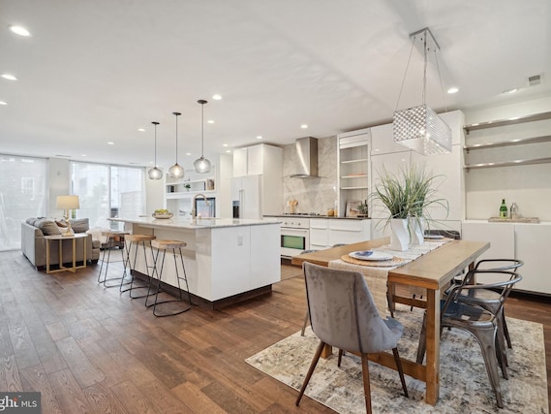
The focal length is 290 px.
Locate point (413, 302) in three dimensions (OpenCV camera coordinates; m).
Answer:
(1.23, 0.85, 2.53)

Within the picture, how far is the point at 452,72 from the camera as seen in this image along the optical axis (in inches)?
114

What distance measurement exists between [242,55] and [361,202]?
11.3 feet

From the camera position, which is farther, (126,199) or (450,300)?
(126,199)

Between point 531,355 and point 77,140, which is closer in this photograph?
point 531,355

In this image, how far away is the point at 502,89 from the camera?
3310 mm

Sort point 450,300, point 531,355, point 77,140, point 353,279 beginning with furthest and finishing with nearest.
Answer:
point 77,140 → point 531,355 → point 450,300 → point 353,279

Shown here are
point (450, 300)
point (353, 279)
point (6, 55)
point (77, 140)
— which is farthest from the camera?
point (77, 140)

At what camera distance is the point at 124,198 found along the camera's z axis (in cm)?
958

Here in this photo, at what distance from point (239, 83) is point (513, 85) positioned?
3.12 metres

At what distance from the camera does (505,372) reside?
183 cm

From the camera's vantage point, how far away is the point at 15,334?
8.61 ft

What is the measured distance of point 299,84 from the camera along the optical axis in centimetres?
325

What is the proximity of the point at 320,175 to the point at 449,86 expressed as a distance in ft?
9.76

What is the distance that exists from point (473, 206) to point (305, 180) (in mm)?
3061

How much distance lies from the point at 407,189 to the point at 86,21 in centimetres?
266

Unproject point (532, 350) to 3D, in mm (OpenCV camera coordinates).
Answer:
(1992, 1111, 2168)

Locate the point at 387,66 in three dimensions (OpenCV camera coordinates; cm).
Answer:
(110, -137, 277)

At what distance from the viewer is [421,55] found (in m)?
2.54

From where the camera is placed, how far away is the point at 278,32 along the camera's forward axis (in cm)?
226

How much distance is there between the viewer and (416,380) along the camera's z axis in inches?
72.3

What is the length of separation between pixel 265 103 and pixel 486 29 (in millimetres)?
2418
